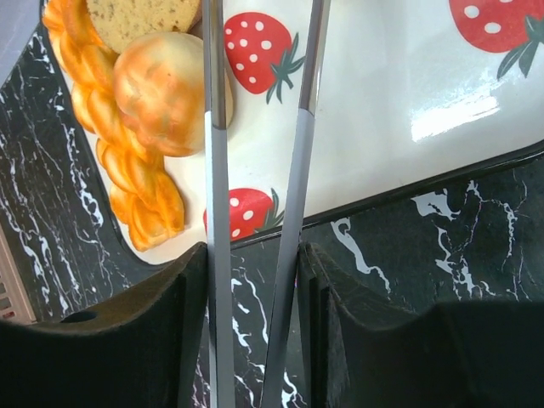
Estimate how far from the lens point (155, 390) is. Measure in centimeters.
Looks like 7.0 cm.

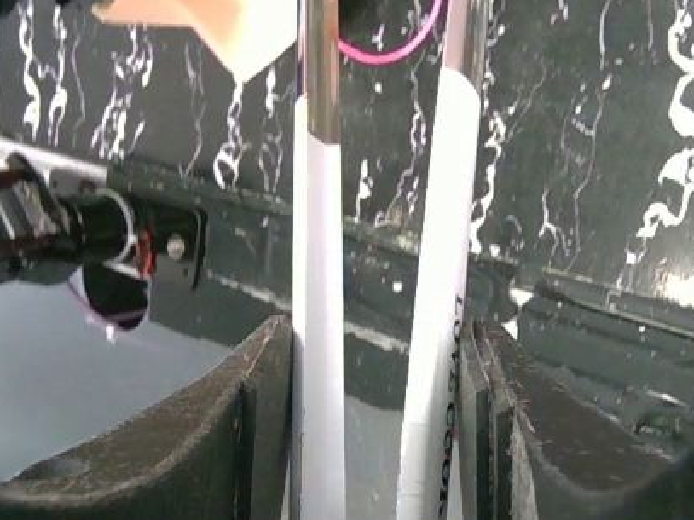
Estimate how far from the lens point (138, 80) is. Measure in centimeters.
Looks like 65.6 cm.

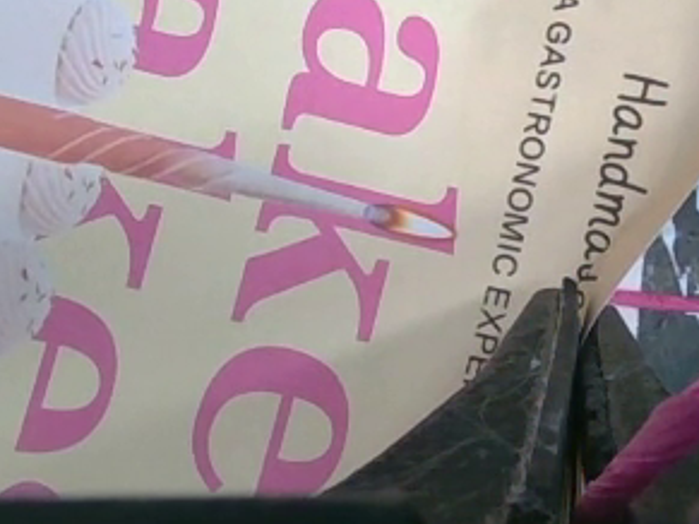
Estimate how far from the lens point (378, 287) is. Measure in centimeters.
Looks like 14.9 cm.

